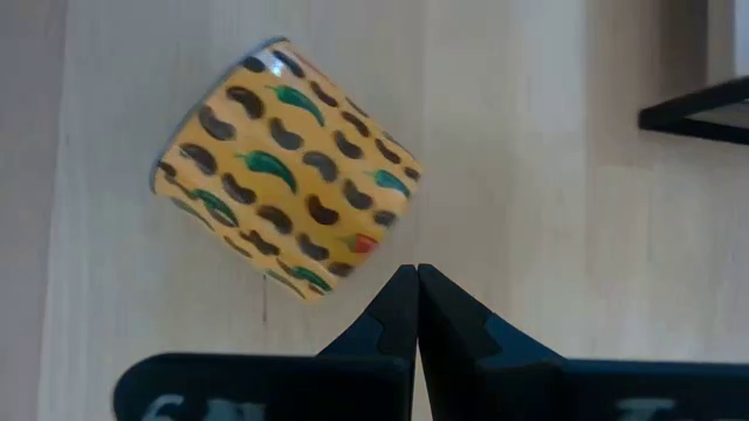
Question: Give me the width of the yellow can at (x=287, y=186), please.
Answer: About 5.7 centimetres

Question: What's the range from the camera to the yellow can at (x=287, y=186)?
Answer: About 9.7 centimetres

